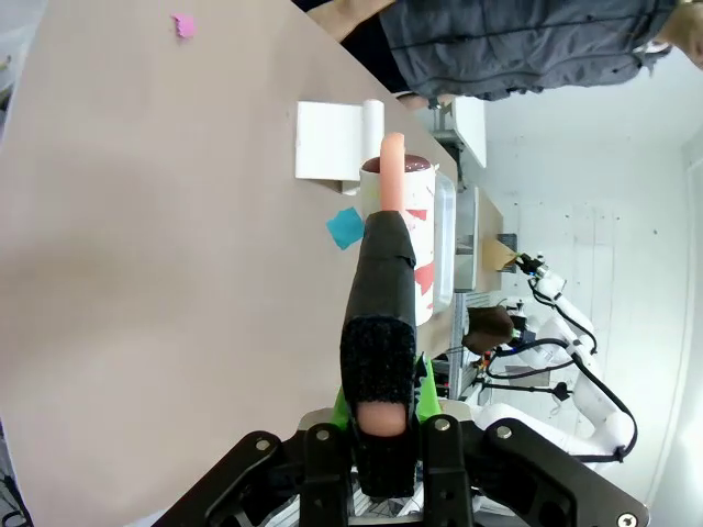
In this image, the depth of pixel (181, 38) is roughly 12in.
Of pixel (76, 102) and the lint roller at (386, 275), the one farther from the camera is pixel (76, 102).
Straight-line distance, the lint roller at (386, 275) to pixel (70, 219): 10in.
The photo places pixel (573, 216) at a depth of 141in.
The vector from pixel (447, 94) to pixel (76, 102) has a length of 34in.
